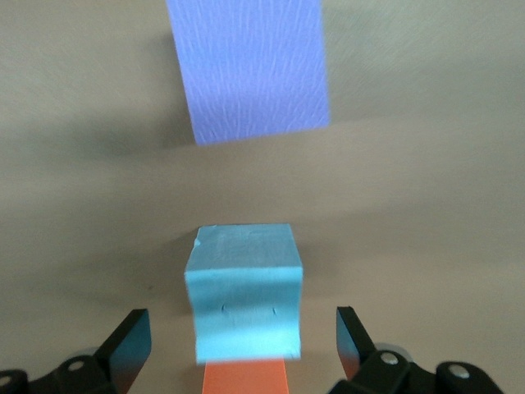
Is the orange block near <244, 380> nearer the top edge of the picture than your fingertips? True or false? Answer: False.
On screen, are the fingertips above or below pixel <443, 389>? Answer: Above.
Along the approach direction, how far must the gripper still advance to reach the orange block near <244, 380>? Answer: Approx. 6.0 centimetres.
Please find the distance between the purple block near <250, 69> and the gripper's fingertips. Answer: About 11.7 centimetres.
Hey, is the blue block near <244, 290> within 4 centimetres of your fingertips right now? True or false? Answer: true
